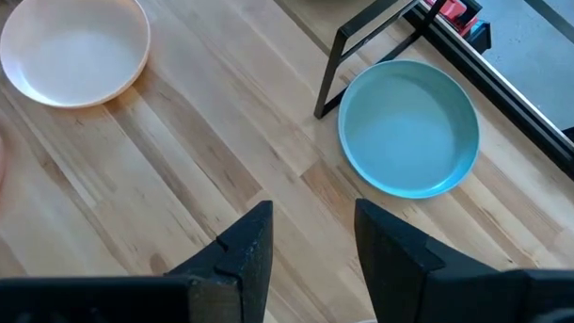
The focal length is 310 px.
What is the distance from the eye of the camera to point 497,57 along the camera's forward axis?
1431mm

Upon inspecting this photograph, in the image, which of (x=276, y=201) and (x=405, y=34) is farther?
(x=405, y=34)

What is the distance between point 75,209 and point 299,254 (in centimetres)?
27.8

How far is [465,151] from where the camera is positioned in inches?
15.70

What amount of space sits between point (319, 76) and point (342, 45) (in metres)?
0.177

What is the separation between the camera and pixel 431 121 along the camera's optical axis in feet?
1.356

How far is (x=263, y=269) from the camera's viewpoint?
0.263ft

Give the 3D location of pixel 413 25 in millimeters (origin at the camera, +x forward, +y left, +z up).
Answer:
(446, -186, 199)

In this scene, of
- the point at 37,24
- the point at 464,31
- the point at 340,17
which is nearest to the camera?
the point at 340,17

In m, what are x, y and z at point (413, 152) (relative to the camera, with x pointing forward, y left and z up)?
(0.404, -0.167, 0.012)

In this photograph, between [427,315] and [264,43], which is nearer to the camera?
[427,315]

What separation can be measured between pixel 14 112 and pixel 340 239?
446mm

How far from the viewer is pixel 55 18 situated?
420mm

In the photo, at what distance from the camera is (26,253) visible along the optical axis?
35.6cm

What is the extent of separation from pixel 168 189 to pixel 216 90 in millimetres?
143

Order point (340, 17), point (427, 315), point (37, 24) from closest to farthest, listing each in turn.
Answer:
1. point (427, 315)
2. point (340, 17)
3. point (37, 24)

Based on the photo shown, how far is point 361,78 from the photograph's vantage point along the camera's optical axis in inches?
16.11

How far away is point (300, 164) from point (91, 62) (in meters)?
0.313

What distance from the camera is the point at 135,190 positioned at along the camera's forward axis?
37.7 centimetres

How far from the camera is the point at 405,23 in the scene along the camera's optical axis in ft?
1.468

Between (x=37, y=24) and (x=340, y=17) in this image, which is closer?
(x=340, y=17)

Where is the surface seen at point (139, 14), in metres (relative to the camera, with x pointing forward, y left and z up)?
(0.422, 0.205, 0.205)

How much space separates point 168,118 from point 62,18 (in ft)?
0.701
